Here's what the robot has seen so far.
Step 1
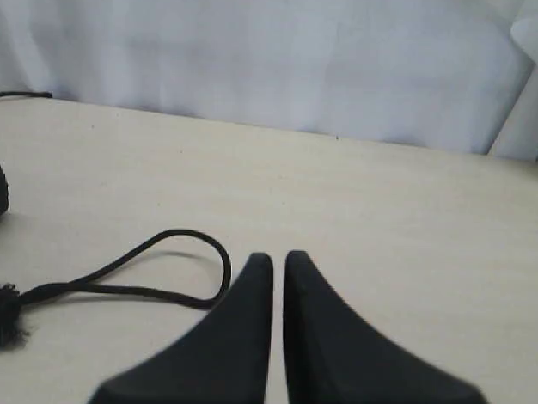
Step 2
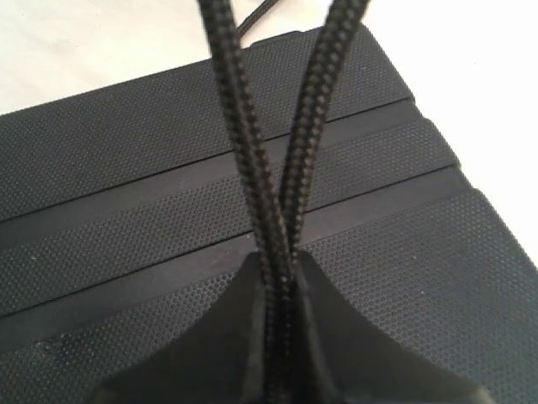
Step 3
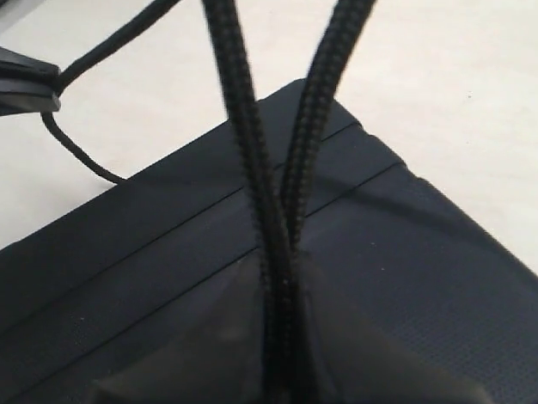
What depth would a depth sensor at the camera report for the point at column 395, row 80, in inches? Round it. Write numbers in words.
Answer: Twelve inches
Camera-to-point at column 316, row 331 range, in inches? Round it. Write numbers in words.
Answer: Three inches
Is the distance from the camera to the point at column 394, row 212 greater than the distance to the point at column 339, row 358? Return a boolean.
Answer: True
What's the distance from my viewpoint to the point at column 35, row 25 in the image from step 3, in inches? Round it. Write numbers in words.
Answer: Twenty-two inches
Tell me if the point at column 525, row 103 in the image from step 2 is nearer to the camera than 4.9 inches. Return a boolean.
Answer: False
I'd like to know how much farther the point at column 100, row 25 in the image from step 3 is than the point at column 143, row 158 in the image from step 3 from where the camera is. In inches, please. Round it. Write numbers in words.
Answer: Seven inches
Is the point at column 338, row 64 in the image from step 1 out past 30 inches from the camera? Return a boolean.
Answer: False
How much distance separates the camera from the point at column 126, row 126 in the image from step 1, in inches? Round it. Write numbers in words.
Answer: Twenty-four inches
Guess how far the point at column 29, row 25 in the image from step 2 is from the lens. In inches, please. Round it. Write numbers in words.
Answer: Eleven inches
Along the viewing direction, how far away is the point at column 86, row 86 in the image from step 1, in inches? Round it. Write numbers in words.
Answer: Twenty-six inches
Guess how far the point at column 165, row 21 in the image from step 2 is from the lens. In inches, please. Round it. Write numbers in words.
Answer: Eleven inches
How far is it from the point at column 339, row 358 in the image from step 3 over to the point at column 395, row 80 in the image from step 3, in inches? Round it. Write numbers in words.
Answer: Eleven inches
